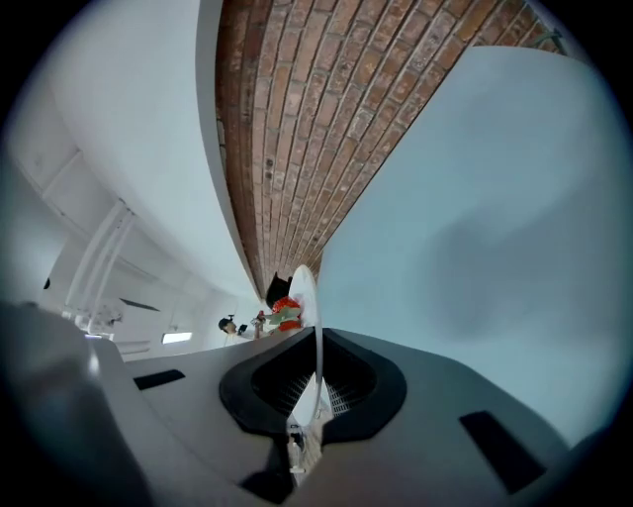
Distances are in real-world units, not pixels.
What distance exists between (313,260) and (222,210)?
2.896ft

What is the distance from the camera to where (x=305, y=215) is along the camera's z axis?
0.888 m

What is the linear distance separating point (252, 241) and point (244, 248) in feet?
0.759

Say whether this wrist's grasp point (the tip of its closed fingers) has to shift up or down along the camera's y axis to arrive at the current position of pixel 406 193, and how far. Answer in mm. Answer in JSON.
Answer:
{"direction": "up", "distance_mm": 210}

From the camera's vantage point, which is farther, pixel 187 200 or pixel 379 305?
pixel 187 200

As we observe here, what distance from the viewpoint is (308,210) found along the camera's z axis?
2.782 feet

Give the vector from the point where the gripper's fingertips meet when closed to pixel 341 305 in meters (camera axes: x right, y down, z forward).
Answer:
(0.100, 0.140, 0.426)

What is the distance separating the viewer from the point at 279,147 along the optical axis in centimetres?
53.7

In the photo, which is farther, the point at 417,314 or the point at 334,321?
the point at 334,321

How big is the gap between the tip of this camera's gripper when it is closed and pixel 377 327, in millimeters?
281

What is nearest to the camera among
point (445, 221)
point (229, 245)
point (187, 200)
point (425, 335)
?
point (425, 335)

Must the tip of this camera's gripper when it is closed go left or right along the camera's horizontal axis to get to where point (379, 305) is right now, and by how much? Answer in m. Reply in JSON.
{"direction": "right", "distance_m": 0.157}

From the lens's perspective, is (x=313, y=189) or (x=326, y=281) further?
(x=326, y=281)

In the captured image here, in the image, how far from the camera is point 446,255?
202 mm

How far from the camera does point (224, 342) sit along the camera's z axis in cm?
358.5

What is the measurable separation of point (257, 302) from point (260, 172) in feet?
14.264

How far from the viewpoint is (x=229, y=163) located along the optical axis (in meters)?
0.630

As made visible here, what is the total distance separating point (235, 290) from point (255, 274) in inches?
57.99

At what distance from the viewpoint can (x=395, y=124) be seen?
37.6cm

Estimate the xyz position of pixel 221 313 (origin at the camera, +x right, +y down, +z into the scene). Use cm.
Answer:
(-286.1, 178.5, 383.5)

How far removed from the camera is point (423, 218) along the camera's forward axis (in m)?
0.271

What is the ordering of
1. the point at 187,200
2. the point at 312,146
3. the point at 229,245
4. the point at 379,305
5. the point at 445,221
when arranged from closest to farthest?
the point at 445,221, the point at 379,305, the point at 312,146, the point at 187,200, the point at 229,245

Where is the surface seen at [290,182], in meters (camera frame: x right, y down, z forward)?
(-0.132, -0.354, 0.696)

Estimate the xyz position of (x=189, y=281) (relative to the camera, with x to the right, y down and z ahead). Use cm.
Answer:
(-312.1, 68.7, 296.7)

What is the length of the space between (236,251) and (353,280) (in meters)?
1.135

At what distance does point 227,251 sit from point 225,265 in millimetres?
573

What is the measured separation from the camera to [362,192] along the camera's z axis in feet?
2.181
